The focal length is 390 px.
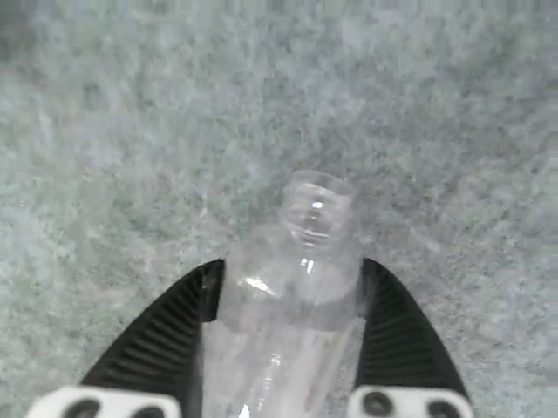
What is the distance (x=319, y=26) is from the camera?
4.36 inches

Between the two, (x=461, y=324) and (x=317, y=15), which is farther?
(x=461, y=324)

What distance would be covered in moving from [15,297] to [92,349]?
35 mm

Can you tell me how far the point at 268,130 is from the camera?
122 millimetres

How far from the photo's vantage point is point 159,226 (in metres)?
0.136

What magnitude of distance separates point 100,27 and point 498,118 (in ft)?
0.391

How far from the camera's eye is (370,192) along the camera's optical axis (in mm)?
129

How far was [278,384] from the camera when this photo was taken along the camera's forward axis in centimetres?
14.8

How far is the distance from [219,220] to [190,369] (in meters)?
0.056

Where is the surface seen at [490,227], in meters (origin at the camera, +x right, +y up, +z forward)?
(0.069, -0.006, 0.133)

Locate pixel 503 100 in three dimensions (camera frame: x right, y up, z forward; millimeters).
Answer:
(64, 32, 116)

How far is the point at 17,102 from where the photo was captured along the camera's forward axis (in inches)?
4.78

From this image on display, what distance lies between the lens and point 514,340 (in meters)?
0.153

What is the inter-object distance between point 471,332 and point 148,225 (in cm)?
12.7

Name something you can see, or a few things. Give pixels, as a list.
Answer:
- clear bottle [302, 279]

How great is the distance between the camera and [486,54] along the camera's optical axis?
111 millimetres
